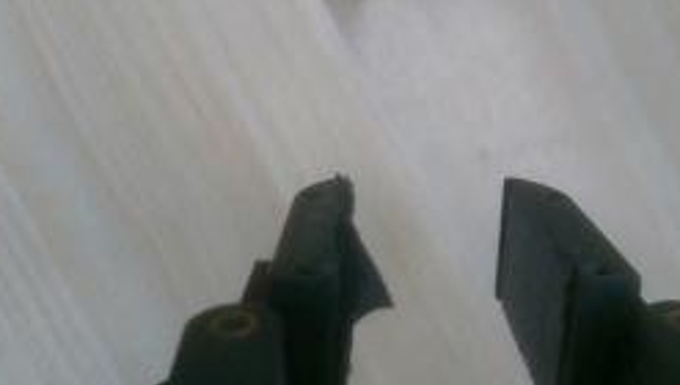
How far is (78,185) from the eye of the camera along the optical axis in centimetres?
14.9

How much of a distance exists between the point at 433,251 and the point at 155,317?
0.232 ft

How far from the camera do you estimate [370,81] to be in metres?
0.150

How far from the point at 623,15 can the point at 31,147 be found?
15.3 cm

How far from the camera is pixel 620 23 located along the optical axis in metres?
0.151

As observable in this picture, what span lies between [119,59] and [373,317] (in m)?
0.090

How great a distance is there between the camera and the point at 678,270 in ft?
0.503

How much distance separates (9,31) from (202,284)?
0.255ft

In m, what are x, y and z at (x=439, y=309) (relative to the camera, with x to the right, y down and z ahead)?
(0.026, 0.030, 0.152)

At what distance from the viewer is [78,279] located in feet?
0.490

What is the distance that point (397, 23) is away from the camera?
0.150 metres

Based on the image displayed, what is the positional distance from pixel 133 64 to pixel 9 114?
0.106ft

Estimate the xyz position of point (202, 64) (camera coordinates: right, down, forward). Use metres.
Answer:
(-0.034, -0.032, 0.150)

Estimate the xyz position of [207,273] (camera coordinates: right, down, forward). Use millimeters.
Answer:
(-32, 20, 150)

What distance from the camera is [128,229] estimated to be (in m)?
0.150

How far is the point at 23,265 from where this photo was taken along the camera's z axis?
149mm

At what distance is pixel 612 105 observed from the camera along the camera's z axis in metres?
0.152

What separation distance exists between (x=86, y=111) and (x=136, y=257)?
38 millimetres
